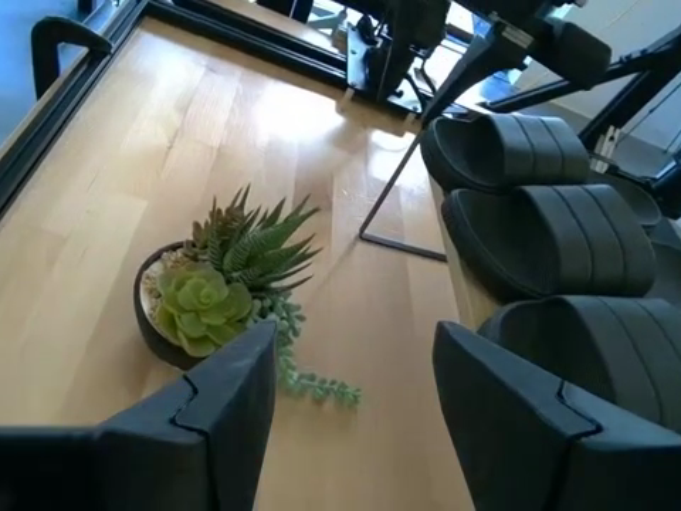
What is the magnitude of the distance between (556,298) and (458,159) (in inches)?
5.32

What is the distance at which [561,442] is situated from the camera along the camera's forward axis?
6.1cm

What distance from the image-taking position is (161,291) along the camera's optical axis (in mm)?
300

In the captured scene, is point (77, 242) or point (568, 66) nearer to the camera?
point (568, 66)

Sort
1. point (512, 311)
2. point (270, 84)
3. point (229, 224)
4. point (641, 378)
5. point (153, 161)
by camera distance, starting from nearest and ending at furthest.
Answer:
point (641, 378), point (512, 311), point (229, 224), point (153, 161), point (270, 84)

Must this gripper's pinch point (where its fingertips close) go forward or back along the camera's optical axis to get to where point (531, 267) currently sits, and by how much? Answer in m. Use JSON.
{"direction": "forward", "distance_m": 0.190}

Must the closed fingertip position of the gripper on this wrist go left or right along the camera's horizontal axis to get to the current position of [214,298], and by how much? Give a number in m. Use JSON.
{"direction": "left", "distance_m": 0.089}

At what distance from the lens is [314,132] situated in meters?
0.62

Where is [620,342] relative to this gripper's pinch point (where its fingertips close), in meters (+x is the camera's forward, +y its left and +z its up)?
(0.135, -0.141, -0.025)

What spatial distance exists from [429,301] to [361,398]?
0.15m

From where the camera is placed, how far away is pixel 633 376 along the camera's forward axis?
233 millimetres

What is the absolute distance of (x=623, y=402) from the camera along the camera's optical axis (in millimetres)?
223

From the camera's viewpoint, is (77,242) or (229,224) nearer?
(229,224)

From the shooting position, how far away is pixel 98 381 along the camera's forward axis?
1.046 ft

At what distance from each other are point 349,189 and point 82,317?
0.34 m

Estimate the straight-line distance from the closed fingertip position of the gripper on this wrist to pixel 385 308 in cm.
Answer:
36.9

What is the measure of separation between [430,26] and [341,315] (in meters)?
0.41

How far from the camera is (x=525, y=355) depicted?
0.25m

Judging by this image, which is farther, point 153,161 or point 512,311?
point 153,161

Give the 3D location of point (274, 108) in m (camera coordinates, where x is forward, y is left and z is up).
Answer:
(0.625, 0.091, 0.201)

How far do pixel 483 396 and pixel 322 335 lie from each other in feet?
1.14

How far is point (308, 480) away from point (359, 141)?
464 millimetres

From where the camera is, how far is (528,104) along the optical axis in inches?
29.01

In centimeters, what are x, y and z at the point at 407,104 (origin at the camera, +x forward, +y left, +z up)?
(75.1, -10.8, 24.5)

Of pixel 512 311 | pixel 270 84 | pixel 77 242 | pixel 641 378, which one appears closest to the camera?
pixel 641 378

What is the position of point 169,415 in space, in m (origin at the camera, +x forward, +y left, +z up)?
(0.060, 0.023, -0.021)

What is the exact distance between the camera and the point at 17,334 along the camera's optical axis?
0.32m
